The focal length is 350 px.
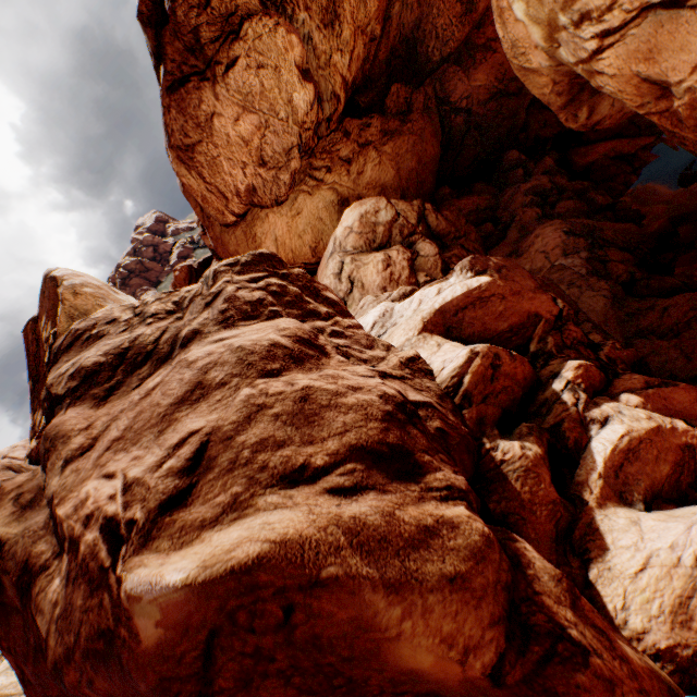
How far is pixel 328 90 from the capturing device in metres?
25.2

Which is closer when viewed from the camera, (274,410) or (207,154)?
(274,410)

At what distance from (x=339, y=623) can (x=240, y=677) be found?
72.4 inches

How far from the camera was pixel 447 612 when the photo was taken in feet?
18.6

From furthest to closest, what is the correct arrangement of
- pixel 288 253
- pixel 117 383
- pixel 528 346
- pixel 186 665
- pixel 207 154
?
pixel 288 253 → pixel 207 154 → pixel 528 346 → pixel 117 383 → pixel 186 665

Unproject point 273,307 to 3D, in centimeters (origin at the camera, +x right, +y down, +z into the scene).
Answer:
(-278, -152, 1297)

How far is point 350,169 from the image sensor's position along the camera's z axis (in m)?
30.4

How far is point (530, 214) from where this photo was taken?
30141 mm

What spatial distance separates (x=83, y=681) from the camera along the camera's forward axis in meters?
6.54

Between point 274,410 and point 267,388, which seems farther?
point 267,388

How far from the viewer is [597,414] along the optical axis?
10.5m

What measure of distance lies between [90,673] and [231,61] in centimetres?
2896

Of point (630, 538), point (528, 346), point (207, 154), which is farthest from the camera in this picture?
point (207, 154)

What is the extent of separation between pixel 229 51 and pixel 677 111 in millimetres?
23885

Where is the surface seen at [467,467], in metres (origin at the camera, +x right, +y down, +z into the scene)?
(3.16, 3.16, 9.23)

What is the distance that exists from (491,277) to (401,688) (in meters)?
11.9

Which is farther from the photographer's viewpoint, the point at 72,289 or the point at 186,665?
the point at 72,289

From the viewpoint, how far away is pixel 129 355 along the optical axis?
12.0 m

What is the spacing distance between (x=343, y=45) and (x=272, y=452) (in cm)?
2800

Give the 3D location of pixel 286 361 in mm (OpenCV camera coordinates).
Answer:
(-1709, 348, 9680)

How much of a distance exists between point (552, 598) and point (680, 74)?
13.3 m

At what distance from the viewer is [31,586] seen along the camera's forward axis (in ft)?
27.6

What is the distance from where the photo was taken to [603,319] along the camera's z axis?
62.3ft
